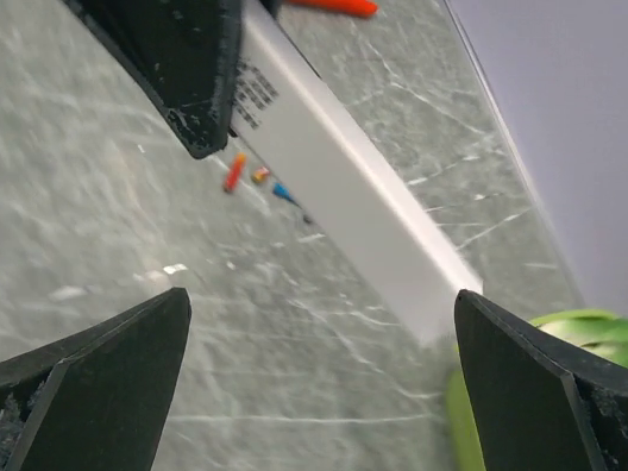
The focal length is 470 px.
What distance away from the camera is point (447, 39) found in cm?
71.5

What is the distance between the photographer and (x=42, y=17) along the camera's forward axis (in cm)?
47.0

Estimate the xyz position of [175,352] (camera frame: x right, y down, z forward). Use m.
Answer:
(-0.041, 0.035, 0.141)

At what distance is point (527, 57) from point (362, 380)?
1.699 ft

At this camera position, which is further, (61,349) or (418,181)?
(418,181)

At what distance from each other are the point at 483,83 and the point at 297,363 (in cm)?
52.3

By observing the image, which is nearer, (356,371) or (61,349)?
(61,349)

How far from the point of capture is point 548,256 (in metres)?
0.641

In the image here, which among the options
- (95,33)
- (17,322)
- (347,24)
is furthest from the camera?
(347,24)

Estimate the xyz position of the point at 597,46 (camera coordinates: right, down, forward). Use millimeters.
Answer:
(359, -239, 575)

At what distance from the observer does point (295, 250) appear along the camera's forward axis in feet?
1.611

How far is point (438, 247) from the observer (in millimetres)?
160

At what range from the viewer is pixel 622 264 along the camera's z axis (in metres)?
0.596

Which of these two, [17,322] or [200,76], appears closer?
[200,76]

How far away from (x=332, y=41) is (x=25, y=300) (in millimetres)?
462

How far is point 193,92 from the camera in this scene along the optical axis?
0.149 m

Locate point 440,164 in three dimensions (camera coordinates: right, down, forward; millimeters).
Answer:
(169, -94, 617)

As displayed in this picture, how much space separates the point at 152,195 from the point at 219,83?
33.0 cm

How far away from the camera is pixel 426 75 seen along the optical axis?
2.188 ft

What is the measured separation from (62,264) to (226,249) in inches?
5.54

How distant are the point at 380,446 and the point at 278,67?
41.0cm

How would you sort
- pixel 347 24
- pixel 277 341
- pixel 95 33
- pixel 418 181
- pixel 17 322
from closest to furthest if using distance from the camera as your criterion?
pixel 95 33 < pixel 17 322 < pixel 277 341 < pixel 418 181 < pixel 347 24

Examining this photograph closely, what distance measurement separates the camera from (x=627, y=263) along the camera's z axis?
59.1cm
